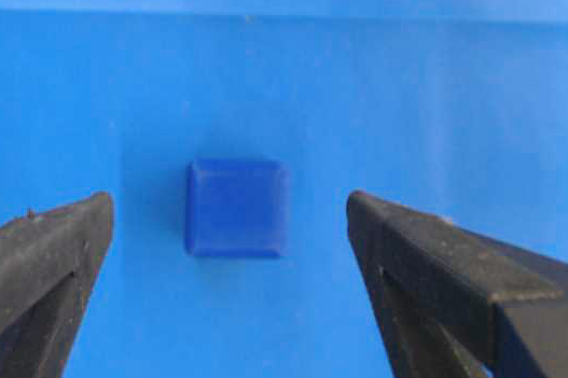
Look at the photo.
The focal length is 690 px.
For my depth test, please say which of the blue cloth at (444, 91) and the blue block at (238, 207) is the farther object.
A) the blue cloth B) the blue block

A)

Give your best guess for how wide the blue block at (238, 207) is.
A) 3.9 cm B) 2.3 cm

A)

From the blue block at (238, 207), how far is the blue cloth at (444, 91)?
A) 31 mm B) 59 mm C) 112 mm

C)

